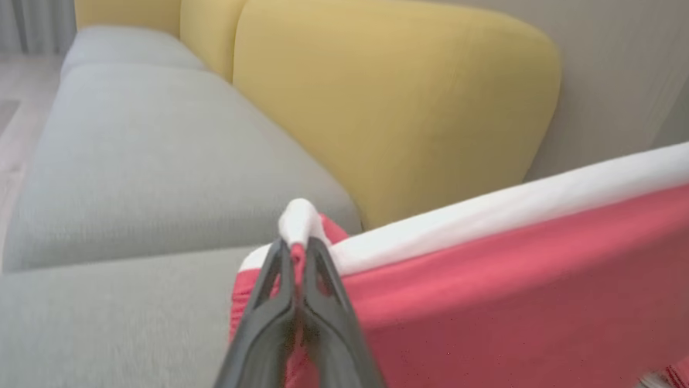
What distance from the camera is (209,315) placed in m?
0.325

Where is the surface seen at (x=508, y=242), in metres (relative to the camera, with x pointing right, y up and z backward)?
(0.054, -0.016, -0.131)

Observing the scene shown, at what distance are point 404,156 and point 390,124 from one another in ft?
0.219

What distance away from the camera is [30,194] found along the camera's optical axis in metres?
0.502

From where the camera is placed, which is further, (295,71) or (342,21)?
(295,71)

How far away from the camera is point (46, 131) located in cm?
71.6

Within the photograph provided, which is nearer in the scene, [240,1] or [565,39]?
[565,39]

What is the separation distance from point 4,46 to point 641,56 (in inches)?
149.55

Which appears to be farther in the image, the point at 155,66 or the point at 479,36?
the point at 155,66

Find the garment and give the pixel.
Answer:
(536, 293)

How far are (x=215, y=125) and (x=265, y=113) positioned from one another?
0.390 metres

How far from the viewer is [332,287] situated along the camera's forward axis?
87 millimetres

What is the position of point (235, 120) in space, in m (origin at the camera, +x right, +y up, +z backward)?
(-0.270, 0.182, -0.922)

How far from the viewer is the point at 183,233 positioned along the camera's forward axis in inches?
20.83

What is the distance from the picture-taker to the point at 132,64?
4.098ft

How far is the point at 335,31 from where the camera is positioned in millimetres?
878

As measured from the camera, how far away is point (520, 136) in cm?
73.5

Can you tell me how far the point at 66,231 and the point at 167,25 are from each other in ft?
7.935
